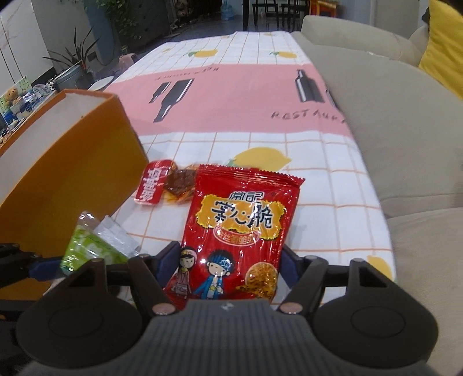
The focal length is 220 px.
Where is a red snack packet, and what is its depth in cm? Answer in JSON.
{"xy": [155, 175], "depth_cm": 24.4}
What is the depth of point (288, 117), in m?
0.30
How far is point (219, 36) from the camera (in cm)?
71.1
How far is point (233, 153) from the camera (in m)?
0.27
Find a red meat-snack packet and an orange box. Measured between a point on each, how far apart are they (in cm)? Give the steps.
Red meat-snack packet: at (242, 210), depth ~ 13.7 cm
Orange box: at (76, 157), depth ~ 16.5 cm
Difference across the image ~ 15.8 cm
Depth difference = 16.5 - 13.7 = 2.8 cm
Total distance = sqrt(difference across the image**2 + depth difference**2) = sqrt(15.8**2 + 2.8**2) = 16.0 cm
